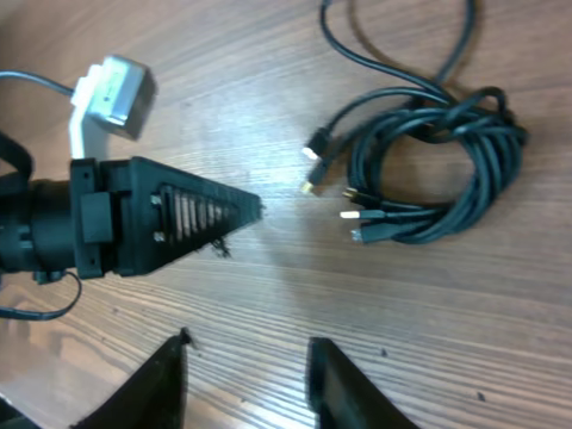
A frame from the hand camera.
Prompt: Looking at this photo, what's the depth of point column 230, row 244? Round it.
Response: 40 centimetres.

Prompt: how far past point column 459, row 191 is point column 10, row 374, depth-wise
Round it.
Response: 43 centimetres.

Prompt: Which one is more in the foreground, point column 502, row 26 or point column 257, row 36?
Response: Point column 502, row 26.

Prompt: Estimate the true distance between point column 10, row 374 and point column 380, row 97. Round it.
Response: 84 centimetres.

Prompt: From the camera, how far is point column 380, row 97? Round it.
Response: 32 centimetres.

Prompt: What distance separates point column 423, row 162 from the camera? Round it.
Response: 30 centimetres.

